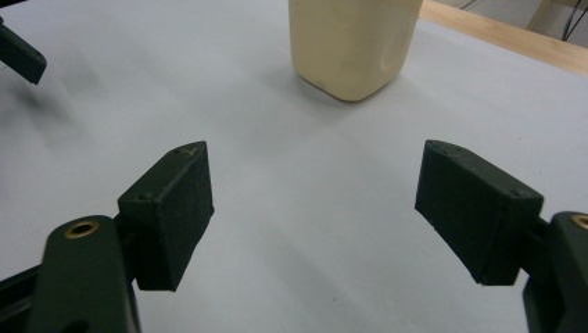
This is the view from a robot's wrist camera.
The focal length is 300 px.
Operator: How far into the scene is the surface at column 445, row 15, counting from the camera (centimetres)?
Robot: 39.3cm.
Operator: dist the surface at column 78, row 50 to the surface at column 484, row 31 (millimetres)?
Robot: Estimated: 470mm.
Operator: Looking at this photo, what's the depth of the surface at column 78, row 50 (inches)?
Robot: It's about 12.6in away.
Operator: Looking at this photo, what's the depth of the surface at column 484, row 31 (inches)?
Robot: 14.5in, roughly.
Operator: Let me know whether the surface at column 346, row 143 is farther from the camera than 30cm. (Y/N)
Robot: N
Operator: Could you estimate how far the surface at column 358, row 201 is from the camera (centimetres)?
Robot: 19.8cm, roughly.
